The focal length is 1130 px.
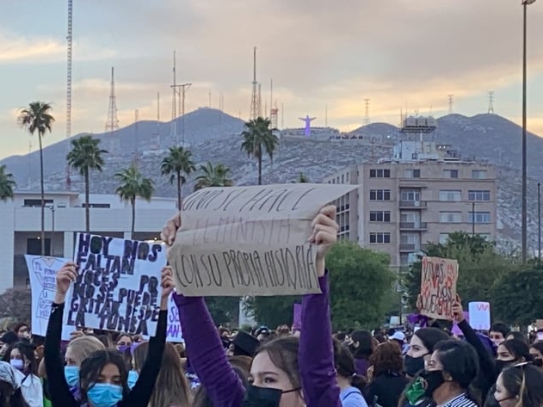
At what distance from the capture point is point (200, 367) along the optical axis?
17.0ft

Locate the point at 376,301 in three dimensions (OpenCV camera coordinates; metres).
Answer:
(6.48, 6.05, 69.77)

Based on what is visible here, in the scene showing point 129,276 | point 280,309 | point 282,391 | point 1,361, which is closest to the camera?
point 282,391

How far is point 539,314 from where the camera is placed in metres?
53.2

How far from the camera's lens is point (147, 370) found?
6.43 meters

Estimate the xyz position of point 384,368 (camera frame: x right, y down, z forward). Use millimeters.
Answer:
(1045, 1532, 10483)

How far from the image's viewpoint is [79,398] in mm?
6705

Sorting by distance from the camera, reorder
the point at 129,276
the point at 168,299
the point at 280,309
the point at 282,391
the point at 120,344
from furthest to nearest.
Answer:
the point at 280,309 → the point at 120,344 → the point at 129,276 → the point at 168,299 → the point at 282,391

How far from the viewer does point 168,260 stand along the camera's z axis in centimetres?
474

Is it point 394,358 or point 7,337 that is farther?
point 7,337

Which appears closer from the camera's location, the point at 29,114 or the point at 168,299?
the point at 168,299

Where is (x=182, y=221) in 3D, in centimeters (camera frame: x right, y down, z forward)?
(-38, 8, 479)

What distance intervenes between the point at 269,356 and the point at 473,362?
3134 millimetres

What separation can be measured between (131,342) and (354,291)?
5526cm

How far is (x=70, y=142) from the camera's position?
7939 cm

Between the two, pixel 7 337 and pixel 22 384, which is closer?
pixel 22 384

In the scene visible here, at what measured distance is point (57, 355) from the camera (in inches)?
252

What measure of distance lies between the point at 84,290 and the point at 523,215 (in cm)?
3044

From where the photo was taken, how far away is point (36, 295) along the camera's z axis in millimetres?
13584

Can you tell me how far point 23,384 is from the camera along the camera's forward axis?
846cm

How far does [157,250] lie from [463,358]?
11.7 feet

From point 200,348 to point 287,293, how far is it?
0.95 m

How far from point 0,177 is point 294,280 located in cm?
7577
